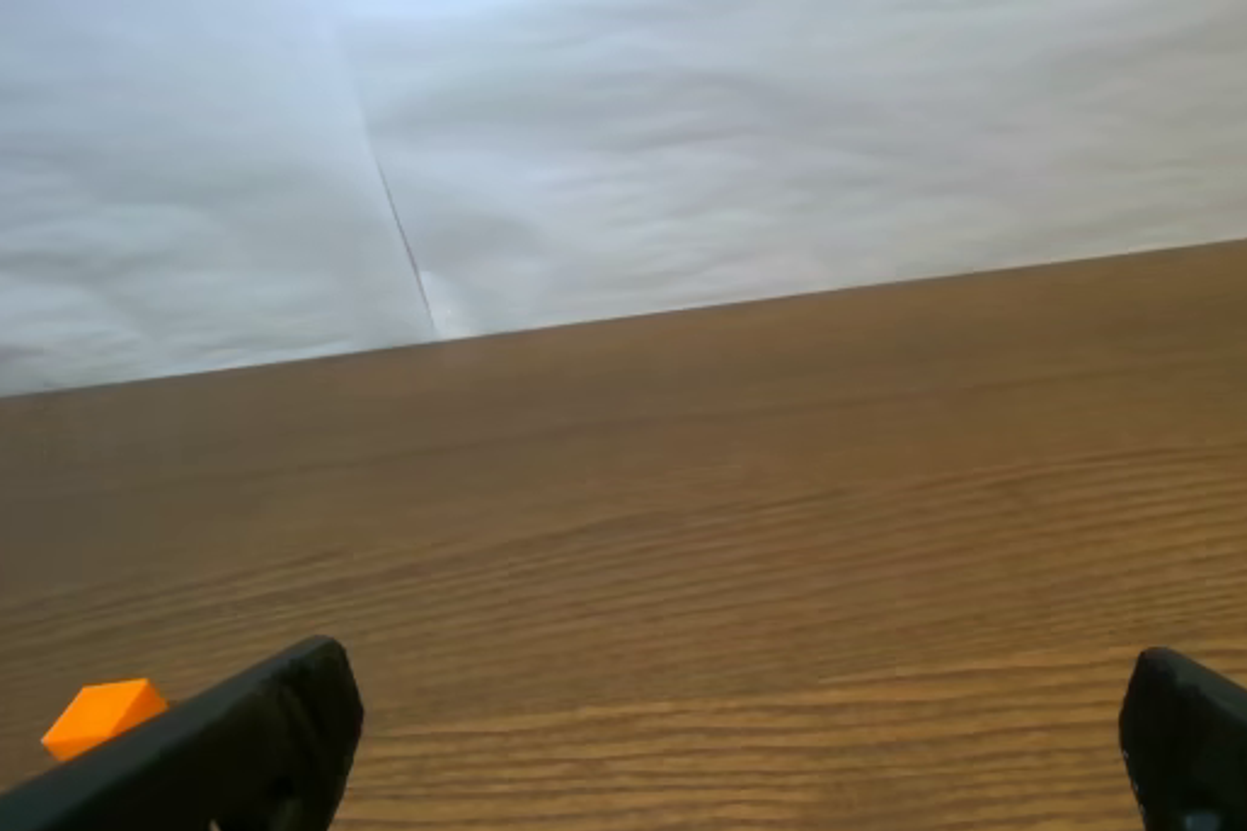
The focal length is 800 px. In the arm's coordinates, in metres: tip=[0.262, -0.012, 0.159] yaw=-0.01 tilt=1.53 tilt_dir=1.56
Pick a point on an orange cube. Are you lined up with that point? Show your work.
Orange cube: pixel (105, 713)
Going straight down, the gripper lands: below the image
Offset right in the image ≈ -0.268 m
Offset up in the image ≈ 0.135 m
Image right, in the arm's axes = (cos(yaw), sin(yaw)) = (cos(-0.01), sin(-0.01)) = (1.000, -0.010)
Image up, in the arm's axes = (-sin(yaw), cos(yaw)) = (0.010, 1.000)
Move = offset right × image right + offset up × image up = -0.268 × (1.000, -0.010) + 0.135 × (0.010, 1.000) = (-0.267, 0.138) m
New position = tip + move = (0.262, -0.012) + (-0.267, 0.138) = (-0.005, 0.126) m
Length of the move = √((-0.267)² + 0.138²) = 0.301 m
Lined up (within 0.02 m)? 0.301 ≥ 0.02, so no
